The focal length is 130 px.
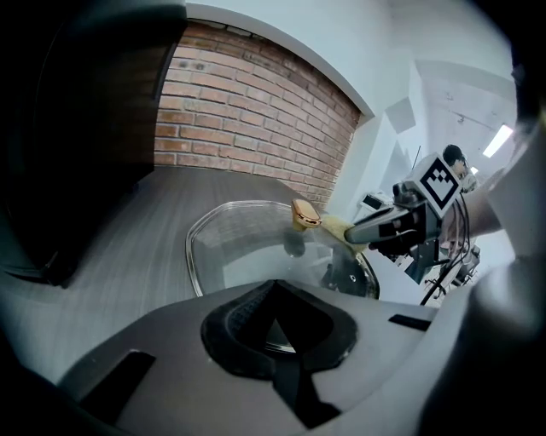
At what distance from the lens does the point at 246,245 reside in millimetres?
175

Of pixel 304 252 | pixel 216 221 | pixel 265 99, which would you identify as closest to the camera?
pixel 304 252

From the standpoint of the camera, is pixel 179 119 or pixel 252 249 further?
pixel 179 119

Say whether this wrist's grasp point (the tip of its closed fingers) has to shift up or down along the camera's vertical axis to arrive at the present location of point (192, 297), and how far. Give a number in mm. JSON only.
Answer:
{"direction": "down", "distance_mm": 22}

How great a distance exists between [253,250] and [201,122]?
0.58 meters

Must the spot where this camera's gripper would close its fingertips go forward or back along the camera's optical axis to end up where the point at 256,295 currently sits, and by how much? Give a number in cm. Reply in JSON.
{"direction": "back", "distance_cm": 2.9}

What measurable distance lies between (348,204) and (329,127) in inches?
22.62

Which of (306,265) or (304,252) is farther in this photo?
(304,252)

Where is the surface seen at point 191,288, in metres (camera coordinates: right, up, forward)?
(-0.081, -0.071, 0.104)

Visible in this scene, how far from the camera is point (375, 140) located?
687mm

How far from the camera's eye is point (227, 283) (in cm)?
13.0

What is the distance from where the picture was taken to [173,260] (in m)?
0.12

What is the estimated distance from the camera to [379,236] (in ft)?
0.50

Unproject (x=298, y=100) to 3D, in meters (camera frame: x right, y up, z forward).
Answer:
(0.127, 0.614, 0.537)

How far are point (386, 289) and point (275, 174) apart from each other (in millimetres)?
691

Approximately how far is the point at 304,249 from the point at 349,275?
8.3 centimetres

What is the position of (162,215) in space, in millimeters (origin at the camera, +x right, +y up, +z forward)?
(-194, 3, 183)

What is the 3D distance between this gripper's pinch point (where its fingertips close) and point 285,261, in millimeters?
56

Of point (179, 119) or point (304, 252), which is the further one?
point (179, 119)

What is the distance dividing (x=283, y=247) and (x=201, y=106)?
2.041 feet

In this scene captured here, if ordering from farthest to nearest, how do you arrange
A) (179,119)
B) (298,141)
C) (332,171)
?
1. (332,171)
2. (298,141)
3. (179,119)

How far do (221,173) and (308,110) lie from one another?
0.59 metres

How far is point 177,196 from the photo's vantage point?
252 millimetres

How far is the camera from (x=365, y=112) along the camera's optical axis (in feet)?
2.18

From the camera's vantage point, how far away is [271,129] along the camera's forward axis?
57.1cm

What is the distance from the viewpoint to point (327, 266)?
17.8 cm

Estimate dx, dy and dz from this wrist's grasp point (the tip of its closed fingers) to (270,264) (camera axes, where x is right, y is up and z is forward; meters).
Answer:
(-0.013, -0.007, 0.046)
